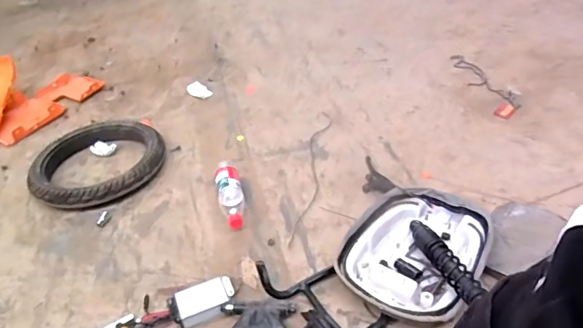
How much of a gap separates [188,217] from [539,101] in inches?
44.43

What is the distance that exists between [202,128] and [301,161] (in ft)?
1.21

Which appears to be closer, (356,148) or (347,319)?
(347,319)

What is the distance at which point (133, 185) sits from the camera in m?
1.20

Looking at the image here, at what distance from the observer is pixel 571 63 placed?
1599 millimetres

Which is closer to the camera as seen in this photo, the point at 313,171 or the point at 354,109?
the point at 313,171

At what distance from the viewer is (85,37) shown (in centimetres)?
209.9

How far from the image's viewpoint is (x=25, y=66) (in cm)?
189.1

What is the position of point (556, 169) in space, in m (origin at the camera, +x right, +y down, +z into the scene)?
(0.683, 0.014, 1.160)

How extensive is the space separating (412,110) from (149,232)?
0.86 meters

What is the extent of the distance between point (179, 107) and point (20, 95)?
577 millimetres

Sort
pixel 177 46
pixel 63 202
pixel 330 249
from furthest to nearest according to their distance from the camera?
pixel 177 46 > pixel 63 202 > pixel 330 249

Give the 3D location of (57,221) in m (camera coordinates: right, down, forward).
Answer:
(-0.583, 0.143, 1.147)

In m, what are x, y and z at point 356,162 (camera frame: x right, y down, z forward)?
(0.180, -0.005, 1.253)

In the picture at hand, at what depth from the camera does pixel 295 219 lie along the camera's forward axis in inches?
44.04

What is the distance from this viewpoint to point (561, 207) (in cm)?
104.6

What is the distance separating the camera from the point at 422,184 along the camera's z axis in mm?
1160

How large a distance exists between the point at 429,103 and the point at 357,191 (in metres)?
0.47

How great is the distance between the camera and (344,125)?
1400 millimetres

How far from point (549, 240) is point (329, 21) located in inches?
54.18

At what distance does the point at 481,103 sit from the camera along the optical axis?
142.5 cm

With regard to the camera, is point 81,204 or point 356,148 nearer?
point 81,204

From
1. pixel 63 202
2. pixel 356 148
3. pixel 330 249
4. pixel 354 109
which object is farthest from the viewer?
pixel 354 109
